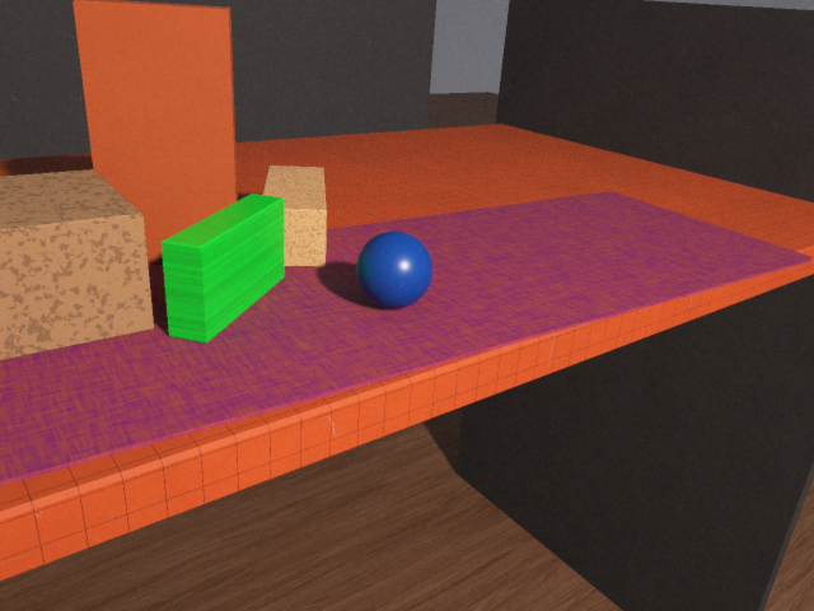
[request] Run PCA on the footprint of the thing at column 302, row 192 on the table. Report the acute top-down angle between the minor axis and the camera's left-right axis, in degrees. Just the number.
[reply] 9
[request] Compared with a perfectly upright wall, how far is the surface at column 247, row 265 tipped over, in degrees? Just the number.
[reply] 0
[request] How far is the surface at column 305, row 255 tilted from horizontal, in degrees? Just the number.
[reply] 90
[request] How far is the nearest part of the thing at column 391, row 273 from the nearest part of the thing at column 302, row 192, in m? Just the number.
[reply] 0.046
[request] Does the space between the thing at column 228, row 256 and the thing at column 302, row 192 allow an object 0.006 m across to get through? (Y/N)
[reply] Y.
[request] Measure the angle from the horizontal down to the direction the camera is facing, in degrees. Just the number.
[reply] 24
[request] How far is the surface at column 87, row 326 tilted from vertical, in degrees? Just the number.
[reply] 0
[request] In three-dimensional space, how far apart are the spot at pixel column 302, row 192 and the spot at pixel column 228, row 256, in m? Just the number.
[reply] 0.125
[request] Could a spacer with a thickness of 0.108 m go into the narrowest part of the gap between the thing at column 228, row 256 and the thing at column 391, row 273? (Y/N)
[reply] N.
